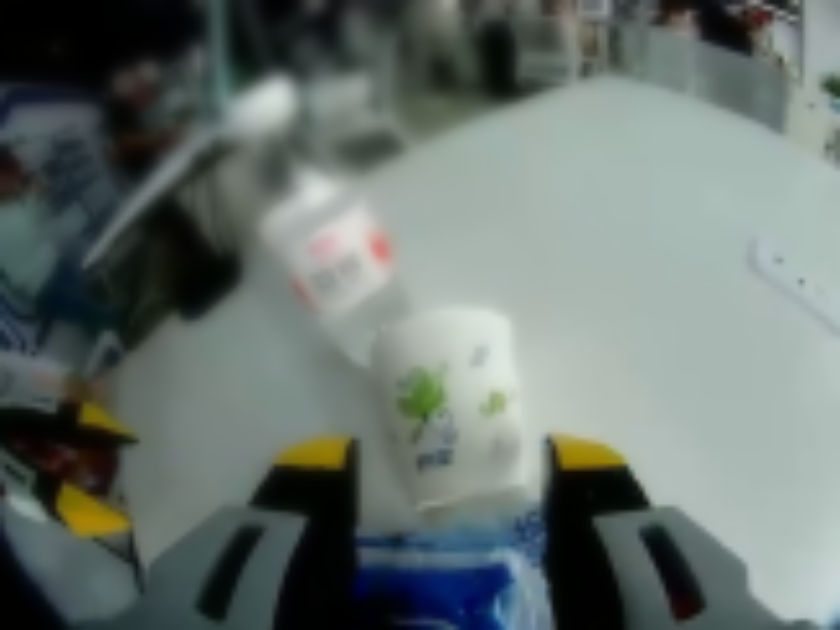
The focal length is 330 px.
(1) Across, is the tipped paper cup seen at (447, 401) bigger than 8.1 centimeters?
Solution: No
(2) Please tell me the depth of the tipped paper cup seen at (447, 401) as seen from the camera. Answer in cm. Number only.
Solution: 12.3
